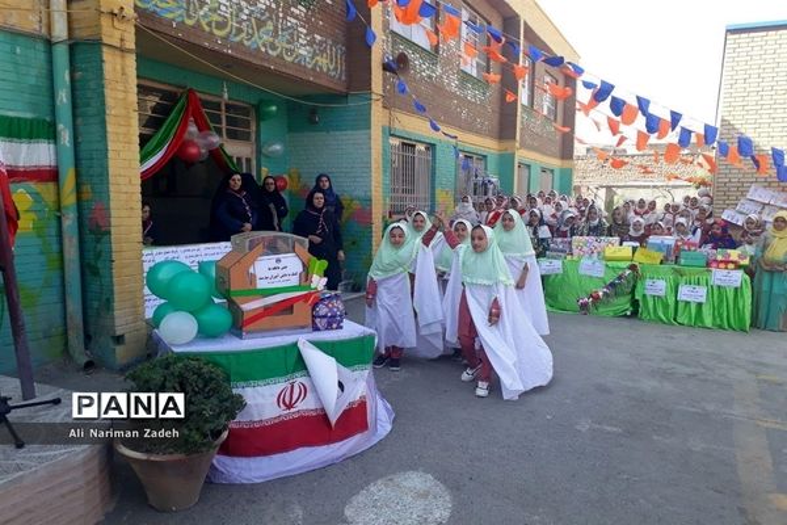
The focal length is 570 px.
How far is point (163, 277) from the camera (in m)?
3.85
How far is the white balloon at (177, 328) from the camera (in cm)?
361.3
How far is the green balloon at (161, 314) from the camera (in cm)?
385.2
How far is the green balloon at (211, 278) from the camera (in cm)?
415.2
